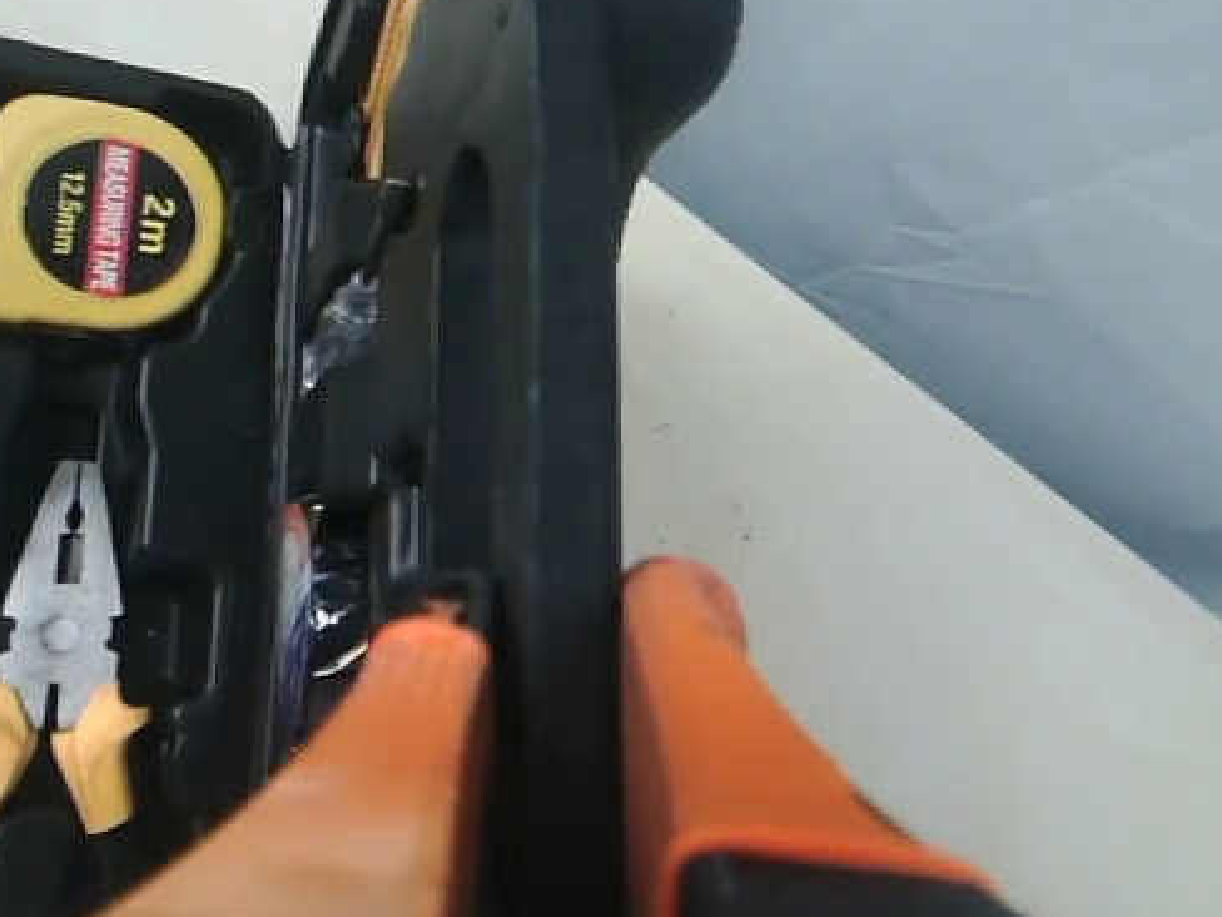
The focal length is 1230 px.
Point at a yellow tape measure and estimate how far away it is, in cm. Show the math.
Position in the image: (98, 234)
Edges: (82, 329), (117, 107)
Apparent span = sqrt((117 - 82)^2 + (329 - 107)^2) = 225 px
True span ≈ 5.7 cm
Depth = focal length * true span / apparent span = 1230 * 5.7 / 225 = 31.2 cm
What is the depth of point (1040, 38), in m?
0.406
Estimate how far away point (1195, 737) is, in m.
0.512
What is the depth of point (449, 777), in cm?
8.0
